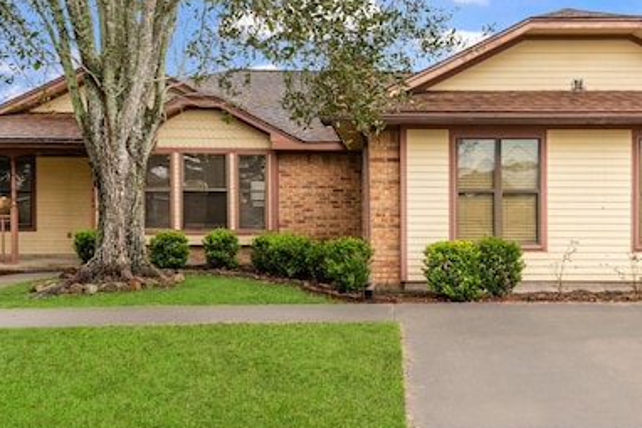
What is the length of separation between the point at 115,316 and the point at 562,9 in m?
9.40

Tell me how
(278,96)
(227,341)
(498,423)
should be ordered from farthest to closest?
(278,96) > (227,341) > (498,423)

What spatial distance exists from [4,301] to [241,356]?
217 inches

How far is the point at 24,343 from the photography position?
6.95 metres

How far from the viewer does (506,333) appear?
7.00 metres

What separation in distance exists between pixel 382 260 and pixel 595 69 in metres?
5.05

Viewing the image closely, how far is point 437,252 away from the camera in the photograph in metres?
9.00

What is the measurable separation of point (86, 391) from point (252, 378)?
128 centimetres

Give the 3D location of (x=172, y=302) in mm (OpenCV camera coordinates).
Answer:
(-2139, 1297, 9441)

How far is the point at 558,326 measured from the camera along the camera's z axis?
7.29 meters

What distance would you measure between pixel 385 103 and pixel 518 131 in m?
4.26

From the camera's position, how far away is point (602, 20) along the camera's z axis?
9.73m

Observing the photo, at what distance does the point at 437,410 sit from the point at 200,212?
34.1ft

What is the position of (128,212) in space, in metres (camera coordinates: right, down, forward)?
(-3.34, -0.04, 11.38)

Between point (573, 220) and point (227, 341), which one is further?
point (573, 220)

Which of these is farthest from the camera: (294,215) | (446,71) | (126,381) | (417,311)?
(294,215)

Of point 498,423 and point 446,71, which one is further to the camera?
point 446,71

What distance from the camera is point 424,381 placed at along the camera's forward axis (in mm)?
5334

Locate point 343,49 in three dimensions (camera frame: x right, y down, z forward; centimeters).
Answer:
(19, -135, 499)

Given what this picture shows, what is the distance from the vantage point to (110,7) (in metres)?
11.0

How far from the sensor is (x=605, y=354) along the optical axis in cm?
600

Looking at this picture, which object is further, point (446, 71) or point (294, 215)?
point (294, 215)

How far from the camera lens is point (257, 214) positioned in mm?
14182
